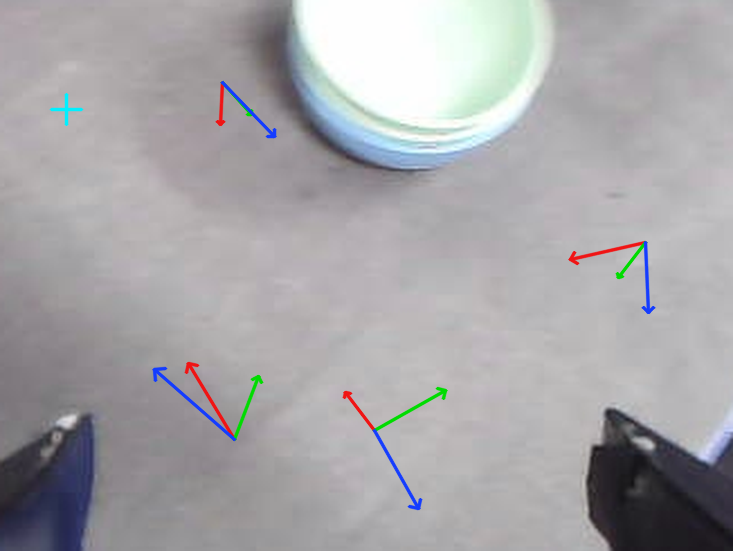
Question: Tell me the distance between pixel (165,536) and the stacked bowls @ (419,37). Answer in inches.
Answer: 12.9in

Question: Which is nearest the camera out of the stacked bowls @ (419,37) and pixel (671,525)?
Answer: pixel (671,525)

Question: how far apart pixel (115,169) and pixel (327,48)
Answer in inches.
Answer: 5.5in

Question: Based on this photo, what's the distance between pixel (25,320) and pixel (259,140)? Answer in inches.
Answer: 6.6in

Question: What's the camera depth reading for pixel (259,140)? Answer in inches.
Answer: 23.5in

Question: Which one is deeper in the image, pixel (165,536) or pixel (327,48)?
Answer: pixel (327,48)

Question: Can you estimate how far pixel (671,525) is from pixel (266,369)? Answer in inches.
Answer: 17.2in

